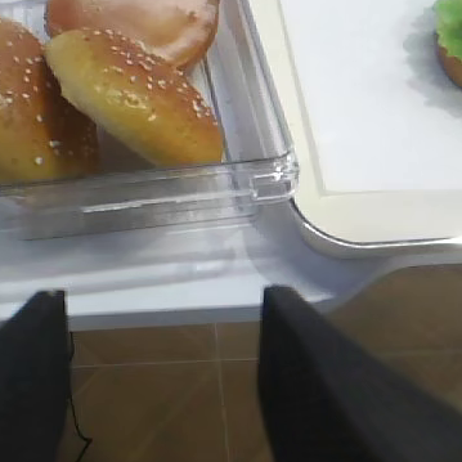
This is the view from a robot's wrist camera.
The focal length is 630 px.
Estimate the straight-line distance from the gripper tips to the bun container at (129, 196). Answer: 134 millimetres.
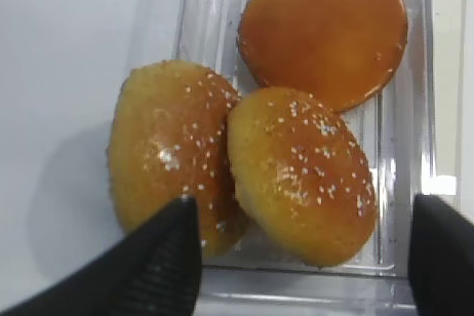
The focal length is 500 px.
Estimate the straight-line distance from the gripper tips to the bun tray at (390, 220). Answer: 166 millimetres.
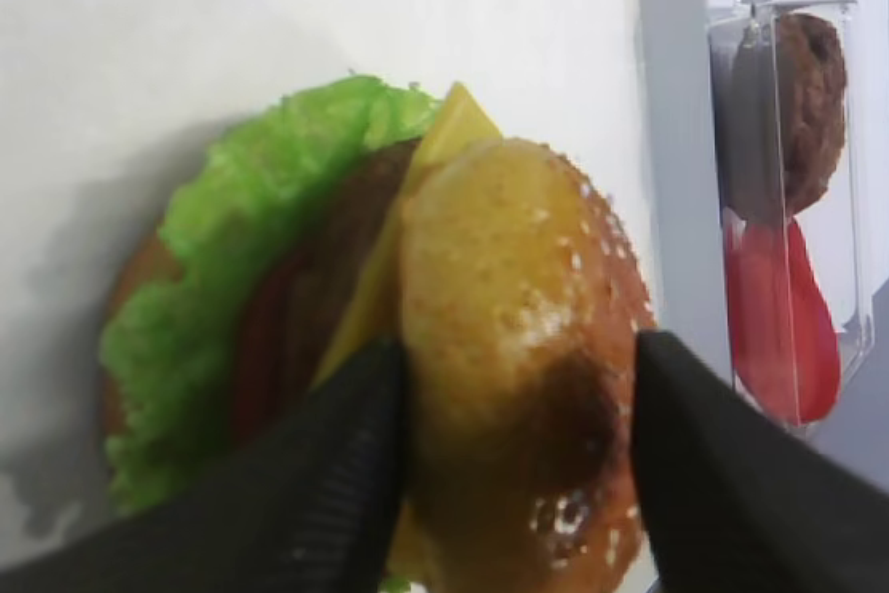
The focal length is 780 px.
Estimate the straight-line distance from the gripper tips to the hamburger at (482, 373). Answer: 22 millimetres.
